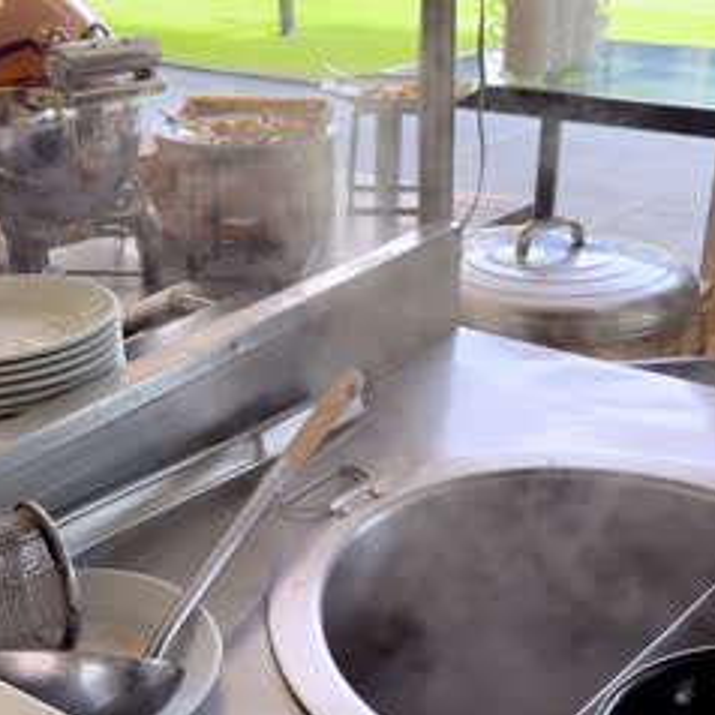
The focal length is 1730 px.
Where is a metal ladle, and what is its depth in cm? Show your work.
Pixel: (154, 671)
Edge pixels: (64, 710), (362, 377)
Size in the image = sqrt((362 - 64)^2 + (710 - 377)^2) = 447 px
Real size ≈ 35.1 cm
Depth = focal length * real size / size in the image = 1730 * 35.1 / 447 = 135.8 cm
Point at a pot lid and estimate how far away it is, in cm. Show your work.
Pixel: (575, 280)
Edge pixels: (464, 262), (695, 301)
Size in the image = sqrt((695 - 464)^2 + (301 - 262)^2) = 234 px
Real size ≈ 32.2 cm
Depth = focal length * real size / size in the image = 1730 * 32.2 / 234 = 238.1 cm
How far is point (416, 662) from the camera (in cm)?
179.1
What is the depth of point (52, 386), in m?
1.563
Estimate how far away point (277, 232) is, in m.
1.969
